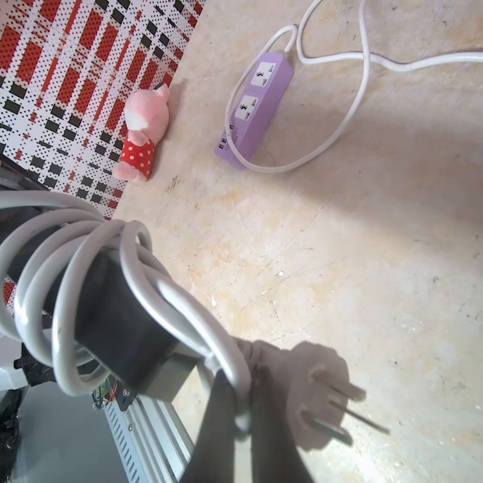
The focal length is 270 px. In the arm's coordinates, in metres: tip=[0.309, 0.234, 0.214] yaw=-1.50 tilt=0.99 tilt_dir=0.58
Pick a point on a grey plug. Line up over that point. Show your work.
Grey plug: at (313, 376)
Where the gripper would land: (376, 364)
Gap right in the image ≈ 0.025 m, ignoring height (the point only appears left of the landing spot because of the viewpoint)
Gap up in the image ≈ 0.005 m, ignoring height (the point only appears below the landing spot because of the viewpoint)
Image right, in the arm's axes = (cos(yaw), sin(yaw)) = (cos(-1.50), sin(-1.50)) = (0.071, -0.997)
Image up, in the arm's axes = (-sin(yaw), cos(yaw)) = (0.997, 0.071)
Move = gap right × image right + gap up × image up = 0.025 × (0.071, -0.997) + 0.005 × (0.997, 0.071) = (0.007, -0.025) m
New position = tip + move = (0.309, 0.234) + (0.007, -0.025) = (0.316, 0.209) m
Distance to move = √(0.007² + (-0.025)²) = 0.026 m
Lined up before moving (within 0.02 m)? 0.026 ≥ 0.02, so no
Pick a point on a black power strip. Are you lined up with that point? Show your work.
Black power strip: at (120, 308)
Where the gripper would land: (376, 364)
Gap right in the image ≈ -0.037 m
Gap up in the image ≈ 0.026 m
Image right, in the arm's axes = (cos(yaw), sin(yaw)) = (cos(-1.50), sin(-1.50)) = (0.071, -0.997)
Image up, in the arm's axes = (-sin(yaw), cos(yaw)) = (0.997, 0.071)
Move = gap right × image right + gap up × image up = -0.037 × (0.071, -0.997) + 0.026 × (0.997, 0.071) = (0.023, 0.039) m
New position = tip + move = (0.309, 0.234) + (0.023, 0.039) = (0.332, 0.273) m
Distance to move = √(0.023² + 0.039²) = 0.045 m
Lined up (within 0.02 m)? 0.045 ≥ 0.02, so no
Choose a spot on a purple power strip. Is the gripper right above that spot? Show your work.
Purple power strip: at (253, 104)
Where the gripper would land: (376, 364)
Gap right in the image ≈ -0.110 m
Gap up in the image ≈ 0.322 m
Image right, in the arm's axes = (cos(yaw), sin(yaw)) = (cos(-1.50), sin(-1.50)) = (0.071, -0.997)
Image up, in the arm's axes = (-sin(yaw), cos(yaw)) = (0.997, 0.071)
Move = gap right × image right + gap up × image up = -0.110 × (0.071, -0.997) + 0.322 × (0.997, 0.071) = (0.313, 0.133) m
New position = tip + move = (0.309, 0.234) + (0.313, 0.133) = (0.622, 0.367) m
Distance to move = √(0.313² + 0.133²) = 0.340 m
Lined up (within 0.02 m)? 0.340 ≥ 0.02, so no
